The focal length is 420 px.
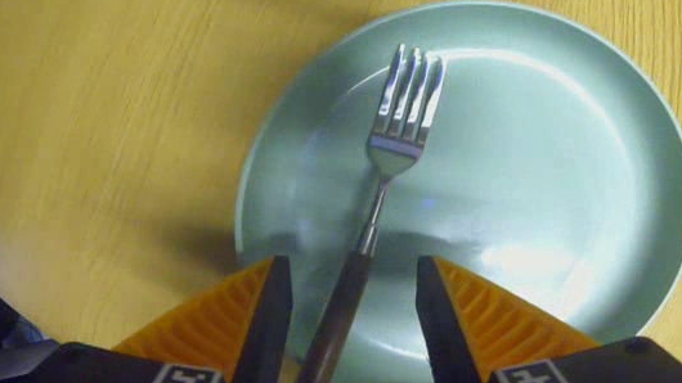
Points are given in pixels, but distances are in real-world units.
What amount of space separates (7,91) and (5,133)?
0.037 metres

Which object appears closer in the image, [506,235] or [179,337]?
[179,337]

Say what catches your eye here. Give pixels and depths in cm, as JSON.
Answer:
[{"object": "plate", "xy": [553, 163], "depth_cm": 17.7}, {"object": "worktop", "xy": [103, 48], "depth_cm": 22.3}, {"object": "fork", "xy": [368, 228], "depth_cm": 18.1}]

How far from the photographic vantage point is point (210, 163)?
0.686 ft

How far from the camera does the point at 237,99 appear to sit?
20.8cm

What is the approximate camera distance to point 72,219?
22.4cm

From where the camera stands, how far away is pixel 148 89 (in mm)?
217

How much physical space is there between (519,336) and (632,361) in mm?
34

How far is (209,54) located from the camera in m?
0.211

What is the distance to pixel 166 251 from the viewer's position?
0.213m

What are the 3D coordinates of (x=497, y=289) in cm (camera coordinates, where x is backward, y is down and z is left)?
(-12.6, 3.8, -4.8)

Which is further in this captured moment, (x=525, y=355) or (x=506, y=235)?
(x=506, y=235)

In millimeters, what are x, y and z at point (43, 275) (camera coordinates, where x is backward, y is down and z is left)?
(-228, 79, 197)

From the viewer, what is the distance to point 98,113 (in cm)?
22.2

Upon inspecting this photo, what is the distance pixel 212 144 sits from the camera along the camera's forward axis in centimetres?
20.9

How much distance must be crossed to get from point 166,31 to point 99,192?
0.381 feet

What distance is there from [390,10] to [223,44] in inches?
3.67
